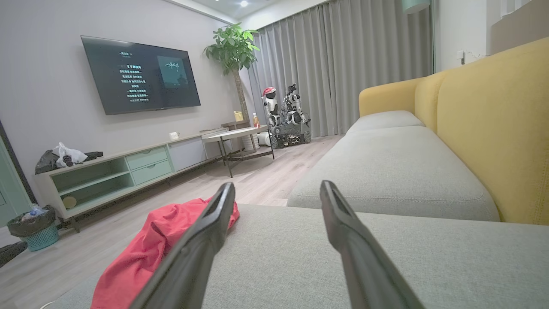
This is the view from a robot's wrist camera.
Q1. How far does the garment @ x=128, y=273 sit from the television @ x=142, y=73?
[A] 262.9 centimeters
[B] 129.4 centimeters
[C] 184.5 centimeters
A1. A

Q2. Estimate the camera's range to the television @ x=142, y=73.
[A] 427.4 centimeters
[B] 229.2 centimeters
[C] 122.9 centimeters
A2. B

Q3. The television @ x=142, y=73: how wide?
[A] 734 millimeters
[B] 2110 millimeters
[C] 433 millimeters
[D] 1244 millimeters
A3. A

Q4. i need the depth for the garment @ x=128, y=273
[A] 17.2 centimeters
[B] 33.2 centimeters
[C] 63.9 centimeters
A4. B

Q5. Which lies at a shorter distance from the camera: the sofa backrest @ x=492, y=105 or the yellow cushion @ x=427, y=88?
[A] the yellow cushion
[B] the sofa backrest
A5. B

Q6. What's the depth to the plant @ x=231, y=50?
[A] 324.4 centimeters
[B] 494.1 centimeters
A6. A

